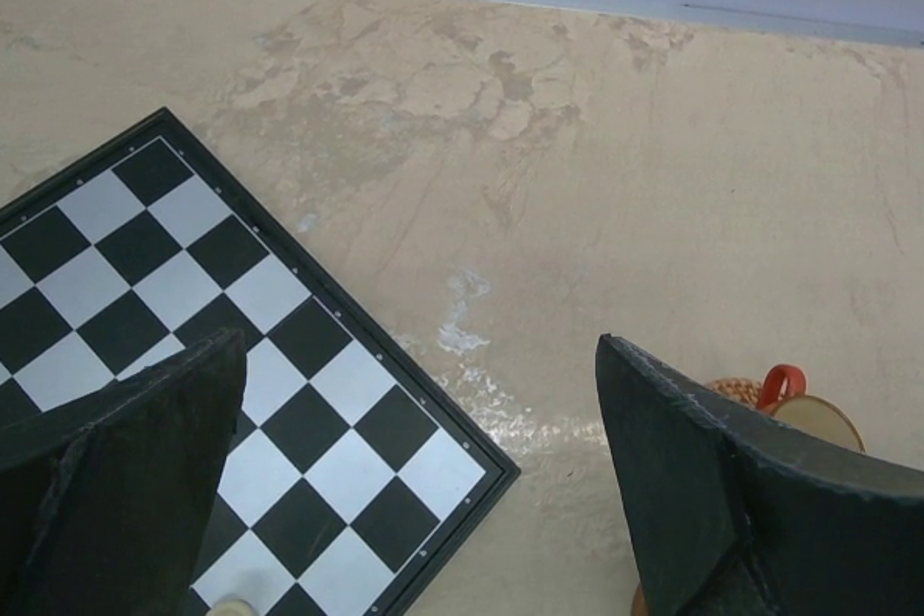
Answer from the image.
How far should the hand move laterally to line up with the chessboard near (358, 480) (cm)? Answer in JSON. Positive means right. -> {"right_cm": -4.2}
